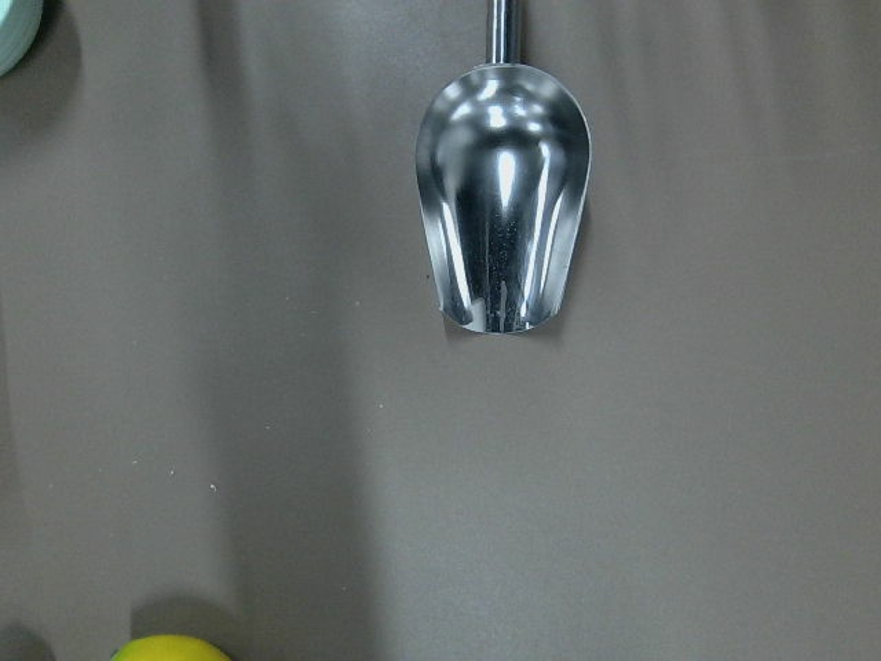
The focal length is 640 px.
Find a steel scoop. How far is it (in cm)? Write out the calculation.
Location: (505, 219)
Opposite edges: (416, 166), (589, 166)
Span in the image = 589 − 416 = 173 px
Real span ≈ 9.6 cm
Depth = focal length × real span / span in the image = 640 × 9.6 / 173 = 35.5 cm
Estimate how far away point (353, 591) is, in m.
0.383
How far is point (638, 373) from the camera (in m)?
0.381
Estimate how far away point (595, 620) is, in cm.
37.8
